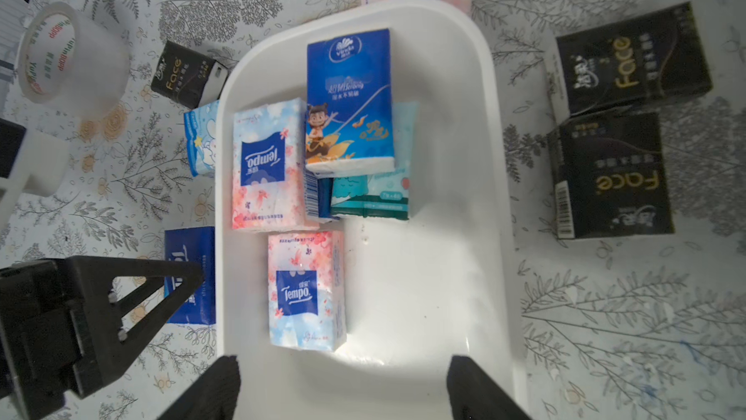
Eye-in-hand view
Q: Assuming the lens faces south, is the teal fish packet at [373, 195] west or east of the tape roll at [93, 50]?
A. east
B. west
A: B. west
Q: Suppose a calibration error shifted a marker from the tape roll at [93, 50] to the teal fish packet at [373, 195]. In which direction is the shift, right or left?
A. left
B. right
A: B. right
